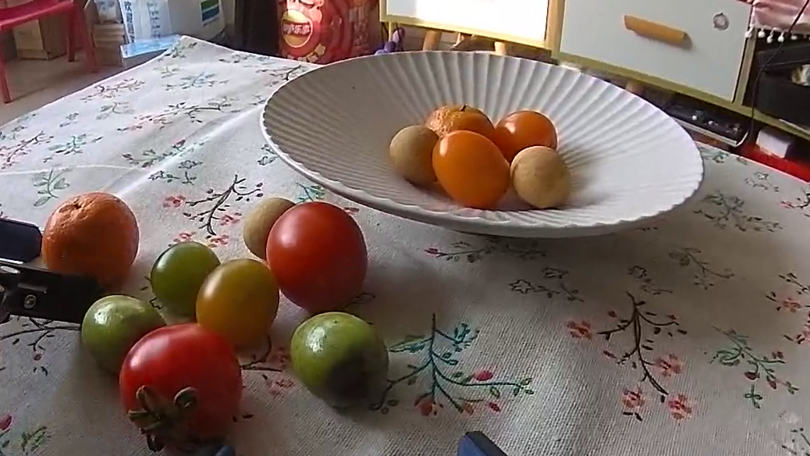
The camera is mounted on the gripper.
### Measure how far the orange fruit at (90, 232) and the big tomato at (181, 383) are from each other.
9.5 centimeters

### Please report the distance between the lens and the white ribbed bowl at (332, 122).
27.7 centimeters

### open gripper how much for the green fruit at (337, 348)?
2.9 centimeters

